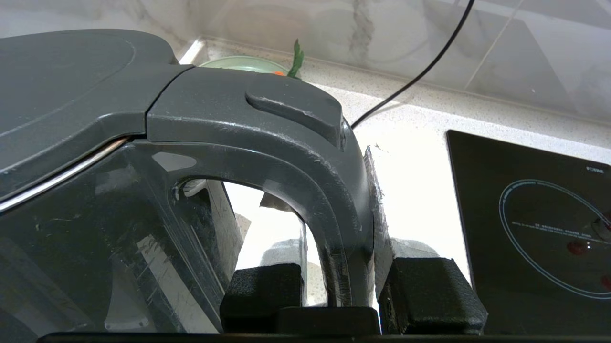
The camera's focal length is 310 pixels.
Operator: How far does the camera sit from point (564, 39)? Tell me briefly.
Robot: The camera depth at point (564, 39) is 484 mm.
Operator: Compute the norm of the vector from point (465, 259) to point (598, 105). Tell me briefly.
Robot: Going straight from point (465, 259) to point (598, 105) covers 431 mm.
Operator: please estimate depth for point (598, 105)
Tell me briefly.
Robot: The camera sees point (598, 105) at a depth of 559 mm.
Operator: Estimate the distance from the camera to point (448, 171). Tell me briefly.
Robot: Point (448, 171) sits 507 mm from the camera.
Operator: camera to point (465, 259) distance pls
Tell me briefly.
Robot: The camera depth at point (465, 259) is 409 mm.
